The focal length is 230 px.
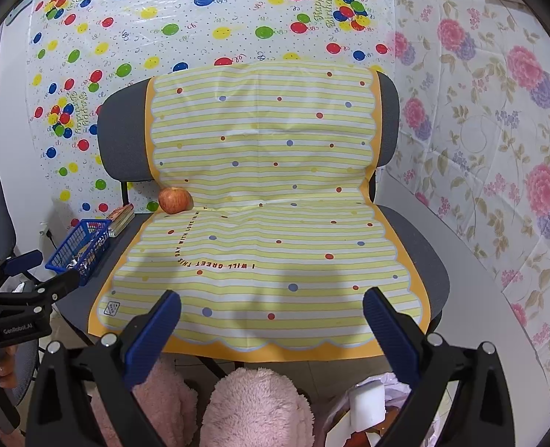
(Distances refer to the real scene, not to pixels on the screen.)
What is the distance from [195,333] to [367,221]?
40.9 centimetres

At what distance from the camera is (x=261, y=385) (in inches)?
8.97

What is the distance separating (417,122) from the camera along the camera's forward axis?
0.585 m

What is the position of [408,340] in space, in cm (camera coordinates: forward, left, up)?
(6.3, -4.8, -4.2)

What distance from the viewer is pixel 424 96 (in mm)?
516

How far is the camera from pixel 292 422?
196 mm

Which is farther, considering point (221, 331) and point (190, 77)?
point (190, 77)

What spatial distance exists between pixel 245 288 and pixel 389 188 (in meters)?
0.736

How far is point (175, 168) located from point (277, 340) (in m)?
0.452

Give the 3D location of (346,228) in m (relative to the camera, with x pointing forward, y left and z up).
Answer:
(0.462, -0.152, -0.010)

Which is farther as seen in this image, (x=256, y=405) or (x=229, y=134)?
(x=229, y=134)

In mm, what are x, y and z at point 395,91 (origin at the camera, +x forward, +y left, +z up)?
(443, -304, 336)

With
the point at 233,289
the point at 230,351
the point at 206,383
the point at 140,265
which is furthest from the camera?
the point at 206,383

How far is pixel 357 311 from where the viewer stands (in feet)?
0.972

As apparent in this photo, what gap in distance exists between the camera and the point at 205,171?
51.7 centimetres

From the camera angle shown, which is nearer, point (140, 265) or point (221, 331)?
point (221, 331)

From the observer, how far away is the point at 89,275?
337 millimetres

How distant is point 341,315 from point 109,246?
50.4 centimetres

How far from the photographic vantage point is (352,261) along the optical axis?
38.0 cm

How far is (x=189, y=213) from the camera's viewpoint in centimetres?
52.2

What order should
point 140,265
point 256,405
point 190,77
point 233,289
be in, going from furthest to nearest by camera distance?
point 190,77, point 140,265, point 233,289, point 256,405

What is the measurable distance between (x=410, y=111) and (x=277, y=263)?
2.234 feet

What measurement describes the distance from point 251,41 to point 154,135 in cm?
37.9
